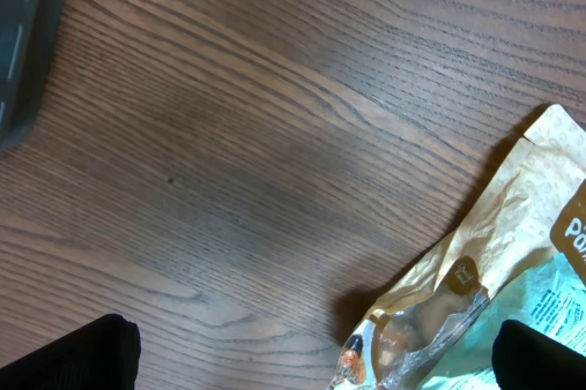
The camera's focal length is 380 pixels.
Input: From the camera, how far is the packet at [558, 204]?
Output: 9 inches
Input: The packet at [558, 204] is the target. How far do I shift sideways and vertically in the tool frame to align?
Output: right: 6 inches / down: 1 inch
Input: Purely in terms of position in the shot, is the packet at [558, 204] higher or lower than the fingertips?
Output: higher
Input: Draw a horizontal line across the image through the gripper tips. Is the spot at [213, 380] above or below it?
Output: below
